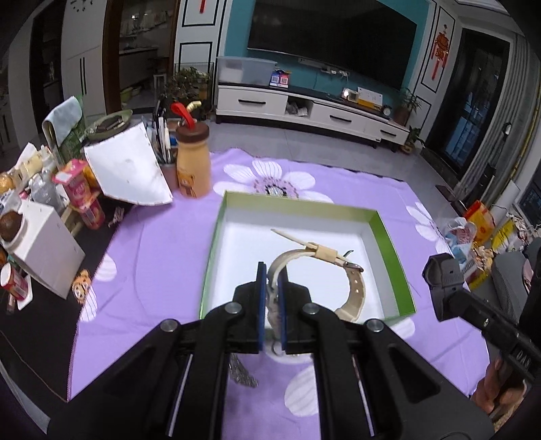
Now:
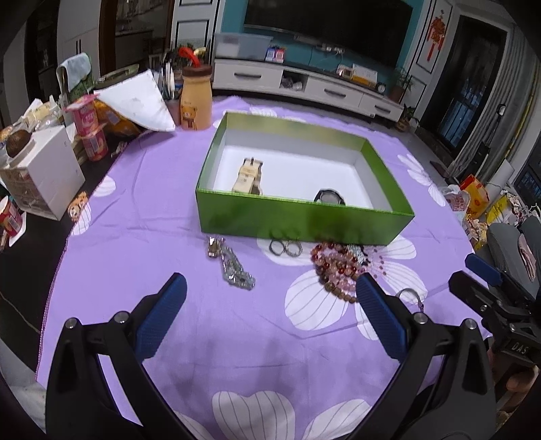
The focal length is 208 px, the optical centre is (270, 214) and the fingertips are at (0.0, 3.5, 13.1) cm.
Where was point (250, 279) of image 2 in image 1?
[254, 381]
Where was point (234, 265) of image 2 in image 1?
[239, 368]
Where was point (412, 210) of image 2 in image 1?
[413, 308]
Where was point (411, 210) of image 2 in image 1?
[413, 307]
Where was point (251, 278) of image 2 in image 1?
[254, 380]
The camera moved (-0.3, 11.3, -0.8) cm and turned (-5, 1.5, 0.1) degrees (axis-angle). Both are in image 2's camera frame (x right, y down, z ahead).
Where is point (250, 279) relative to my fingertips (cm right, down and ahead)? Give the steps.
In image 1: (254, 381)
Lens distortion: too large to triangulate
Depth ~ 21.6 cm
Right of the camera ~ -2.2 cm
Down from the camera ~ 6.9 cm
From the fingertips = (right, down, depth) - fingertips = (-2.2, 6.9, 21.6) - (0.0, 3.5, 13.1) = (-2.2, 3.4, 8.5) cm
Between the fingers? no
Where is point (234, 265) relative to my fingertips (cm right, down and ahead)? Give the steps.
In image 1: (239, 368)
Lens distortion: too large to triangulate
Depth ~ 21.8 cm
Right of the camera = (x - centre x) * depth / focal length = (234 - 270) * 21.8 / 208 = -3.8 cm
Down from the camera = (y - centre y) * depth / focal length = (265 - 214) * 21.8 / 208 = 5.3 cm
From the fingertips = (right, down, depth) - fingertips = (-3.8, 5.3, 21.8) - (0.0, 3.5, 13.1) = (-3.8, 1.8, 8.7) cm
Between the fingers? no
